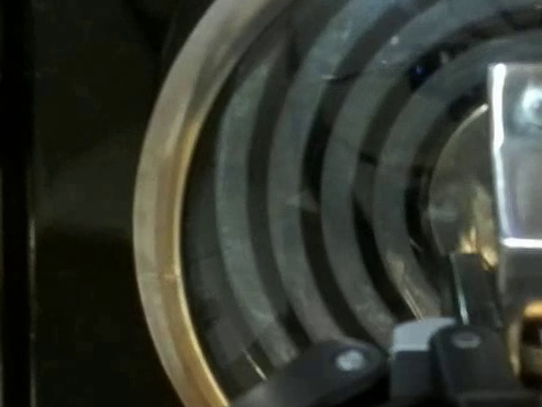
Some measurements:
Prompt: Is the distance from the camera to the point at (67, 272) greater than the distance to the point at (267, 92)? Yes or no?
Response: yes

Prompt: Guess how far the point at (185, 0) is from the lens. Reply in plain English.
Response: It's 18.4 cm away.

Prompt: Please report the distance between the lens and the point at (174, 238). Reply in plain English.
Response: Depth: 18.7 cm.

Prompt: Camera-to-point at (73, 215) range? Reply in plain English.
Response: I'd say 20.4 cm.

